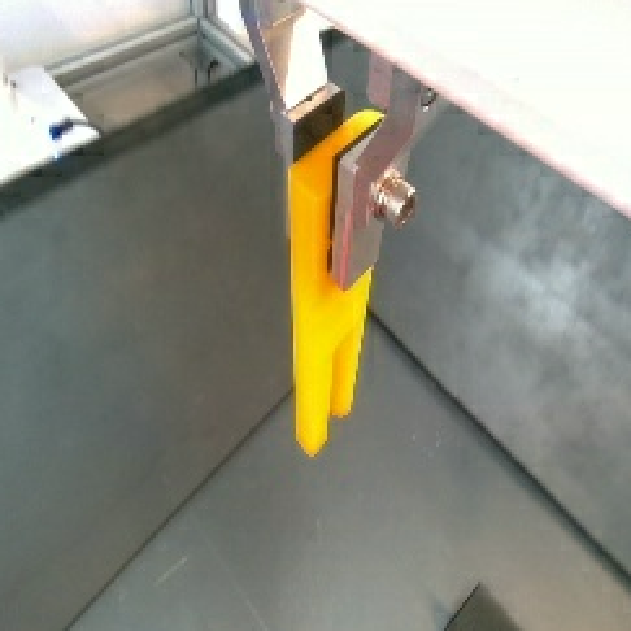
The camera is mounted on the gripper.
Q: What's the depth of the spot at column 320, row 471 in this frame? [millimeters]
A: 380mm
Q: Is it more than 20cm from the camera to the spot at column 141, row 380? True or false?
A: true
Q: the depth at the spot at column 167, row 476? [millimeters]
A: 331mm
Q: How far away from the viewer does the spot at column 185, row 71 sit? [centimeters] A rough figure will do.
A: 84cm
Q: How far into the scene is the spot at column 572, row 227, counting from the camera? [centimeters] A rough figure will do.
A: 39cm
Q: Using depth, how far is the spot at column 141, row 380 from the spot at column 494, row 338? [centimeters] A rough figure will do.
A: 34cm
